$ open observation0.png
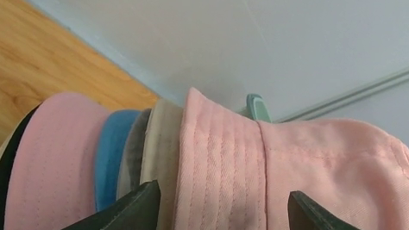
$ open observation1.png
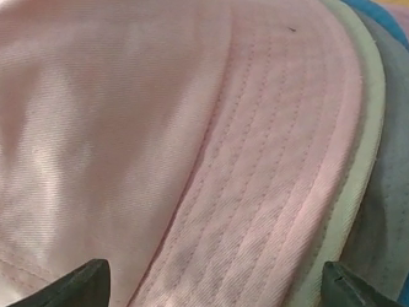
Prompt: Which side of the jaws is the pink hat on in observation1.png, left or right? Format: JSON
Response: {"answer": "left"}

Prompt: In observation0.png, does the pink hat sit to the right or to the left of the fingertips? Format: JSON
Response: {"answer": "left"}

